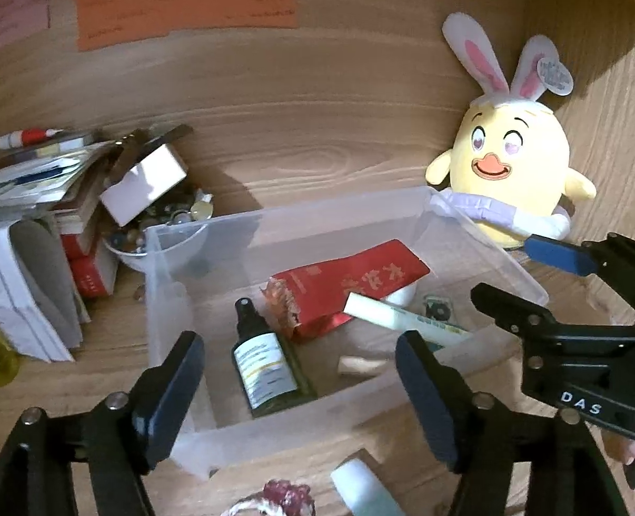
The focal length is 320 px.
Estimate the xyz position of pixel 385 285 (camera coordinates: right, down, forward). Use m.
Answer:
(0.054, 0.022, 0.253)

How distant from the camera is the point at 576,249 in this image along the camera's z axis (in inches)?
6.23

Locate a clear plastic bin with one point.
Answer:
[301, 428]

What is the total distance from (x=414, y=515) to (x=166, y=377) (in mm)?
173

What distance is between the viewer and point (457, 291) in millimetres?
286

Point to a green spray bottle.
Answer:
(266,365)

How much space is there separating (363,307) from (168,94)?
0.253 meters

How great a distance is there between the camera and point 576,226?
0.313m

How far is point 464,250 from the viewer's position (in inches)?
10.57

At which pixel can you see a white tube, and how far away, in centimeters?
(400, 318), 21.8 centimeters

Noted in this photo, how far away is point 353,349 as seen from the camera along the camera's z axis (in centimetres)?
24.1

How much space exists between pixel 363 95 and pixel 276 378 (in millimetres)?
293

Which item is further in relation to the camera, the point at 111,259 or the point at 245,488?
the point at 111,259

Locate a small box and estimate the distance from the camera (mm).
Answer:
(144, 185), 227 mm

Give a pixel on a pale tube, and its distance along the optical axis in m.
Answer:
(371, 501), 0.145 m

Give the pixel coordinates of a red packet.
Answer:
[348, 289]

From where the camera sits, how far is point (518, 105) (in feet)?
0.885

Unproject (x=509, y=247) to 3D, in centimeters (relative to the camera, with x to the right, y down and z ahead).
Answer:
(21.9, -1.1, 32.2)

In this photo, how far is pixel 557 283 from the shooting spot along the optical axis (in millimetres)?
313

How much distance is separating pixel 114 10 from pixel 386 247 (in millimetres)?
332

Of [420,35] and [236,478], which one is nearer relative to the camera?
[236,478]

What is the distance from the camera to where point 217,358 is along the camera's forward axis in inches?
8.92

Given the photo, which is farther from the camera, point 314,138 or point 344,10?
point 314,138
